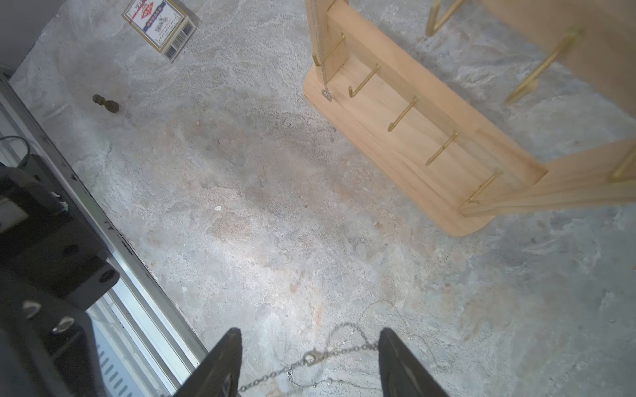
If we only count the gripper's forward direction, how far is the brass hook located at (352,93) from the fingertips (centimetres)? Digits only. 22.6
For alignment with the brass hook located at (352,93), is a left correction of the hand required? no
